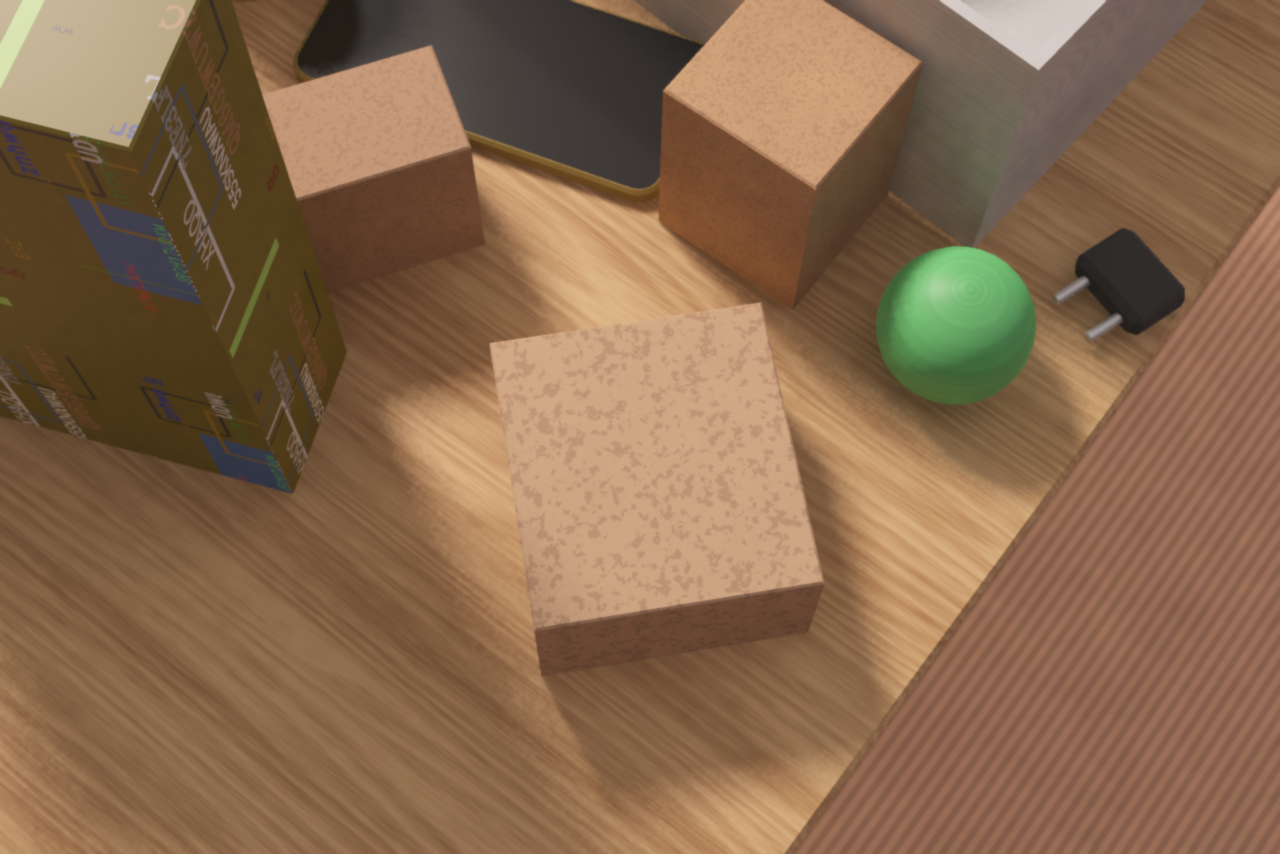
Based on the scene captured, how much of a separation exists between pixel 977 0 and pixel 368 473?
1.036 ft

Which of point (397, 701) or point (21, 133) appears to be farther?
point (397, 701)

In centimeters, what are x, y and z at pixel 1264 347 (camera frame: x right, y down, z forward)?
(58.6, -7.5, 165.0)

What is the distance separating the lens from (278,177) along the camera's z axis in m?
0.533

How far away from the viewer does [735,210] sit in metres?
0.633

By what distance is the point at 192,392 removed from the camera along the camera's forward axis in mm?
567

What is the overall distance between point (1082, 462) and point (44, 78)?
1.298m

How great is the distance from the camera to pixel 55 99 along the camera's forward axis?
43.0 cm

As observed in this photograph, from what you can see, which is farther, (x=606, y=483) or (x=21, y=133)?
(x=606, y=483)

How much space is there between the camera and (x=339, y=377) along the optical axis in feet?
2.146

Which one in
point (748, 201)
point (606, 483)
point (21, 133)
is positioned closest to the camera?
point (21, 133)

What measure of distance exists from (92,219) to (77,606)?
0.199 metres

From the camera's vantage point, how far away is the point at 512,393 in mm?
591

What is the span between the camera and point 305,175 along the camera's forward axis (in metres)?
0.608

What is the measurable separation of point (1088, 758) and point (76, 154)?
4.038 ft

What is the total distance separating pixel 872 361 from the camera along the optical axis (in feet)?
2.161

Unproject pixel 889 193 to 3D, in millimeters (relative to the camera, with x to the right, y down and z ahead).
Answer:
(98, -91, 688)
